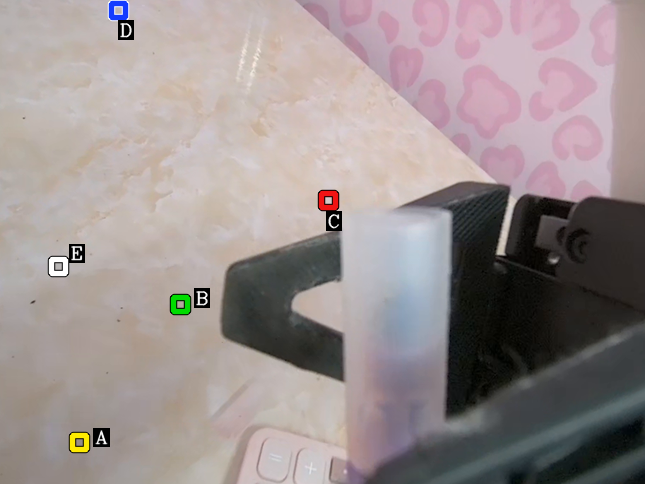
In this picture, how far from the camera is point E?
33.0 cm

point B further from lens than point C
no

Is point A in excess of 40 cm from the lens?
no

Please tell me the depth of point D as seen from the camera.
53.2 cm

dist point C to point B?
17.5 cm

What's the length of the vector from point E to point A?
11.2 cm

